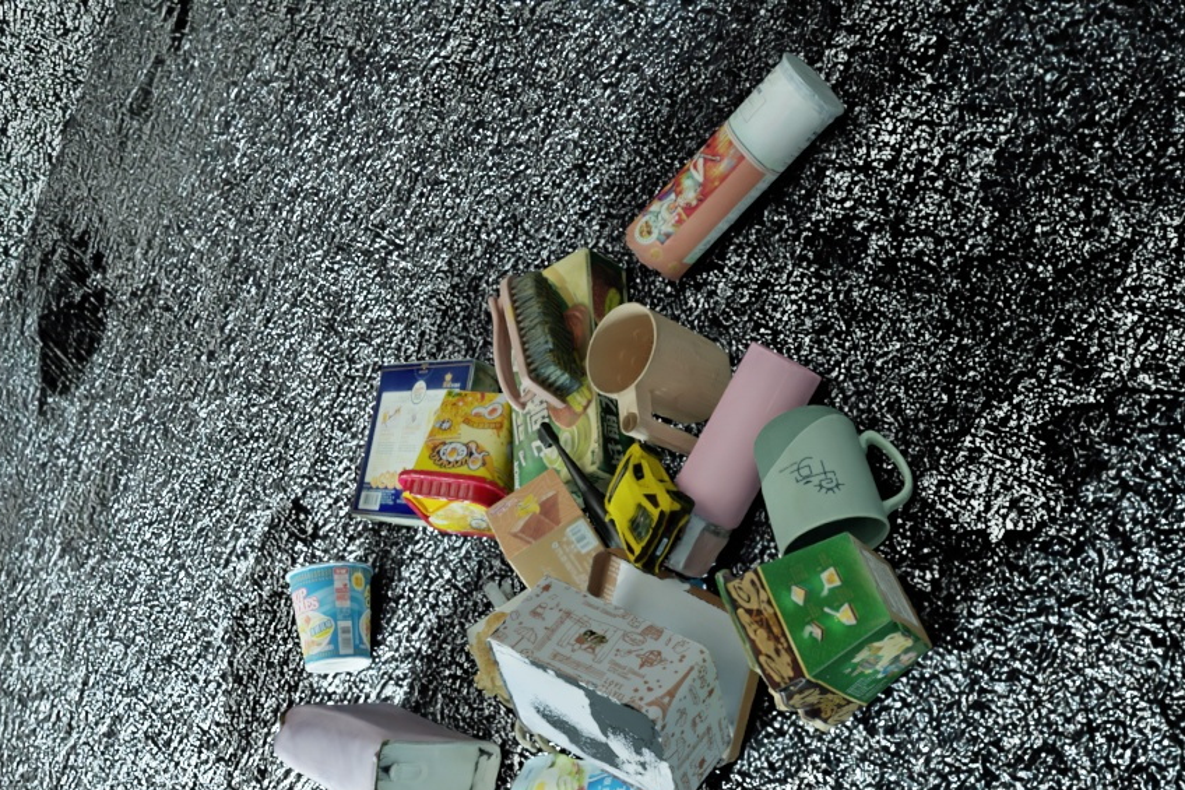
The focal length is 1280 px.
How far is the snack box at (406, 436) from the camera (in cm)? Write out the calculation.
Edges: (444, 360), (407, 525)
Actual size across the line of sight ≈ 18.7 cm
Size in the image = √((444 − 407)² + (525 − 360)²) = 169 px
Depth = focal length × actual size ÷ size in the image = 1280 × 18.7 ÷ 169 = 141.6 cm
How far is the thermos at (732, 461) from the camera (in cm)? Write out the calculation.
Edges: (788, 358), (669, 568)
Actual size across the line of sight ≈ 20.0 cm
Size in the image = √((788 − 669)² + (568 − 358)²) = 241 px
Depth = focal length × actual size ÷ size in the image = 1280 × 20.0 ÷ 241 = 106.2 cm
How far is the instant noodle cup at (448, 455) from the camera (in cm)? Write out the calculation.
Edges: (454, 390), (454, 534)
Actual size across the line of sight ≈ 14.4 cm
Size in the image = 534 − 390 = 144 px
Depth = focal length × actual size ÷ size in the image = 1280 × 14.4 ÷ 144 = 128.0 cm
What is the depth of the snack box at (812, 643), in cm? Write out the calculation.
Edges: (762, 563), (845, 720)
Actual size across the line of sight ≈ 13.1 cm
Size in the image = √((845 − 762)² + (720 − 563)²) = 178 px
Depth = focal length × actual size ÷ size in the image = 1280 × 13.1 ÷ 178 = 94.2 cm
